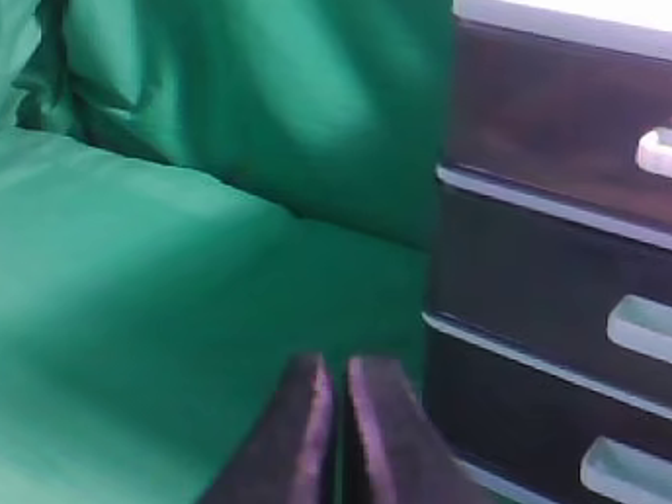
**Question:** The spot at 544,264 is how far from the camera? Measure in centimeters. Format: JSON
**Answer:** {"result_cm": 51.2}

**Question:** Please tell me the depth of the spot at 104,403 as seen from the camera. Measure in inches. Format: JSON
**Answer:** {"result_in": 26.2}

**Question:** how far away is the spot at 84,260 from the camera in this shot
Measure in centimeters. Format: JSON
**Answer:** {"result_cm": 83.1}

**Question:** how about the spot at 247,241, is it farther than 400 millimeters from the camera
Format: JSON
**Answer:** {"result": true}

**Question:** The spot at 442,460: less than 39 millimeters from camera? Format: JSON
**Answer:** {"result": false}

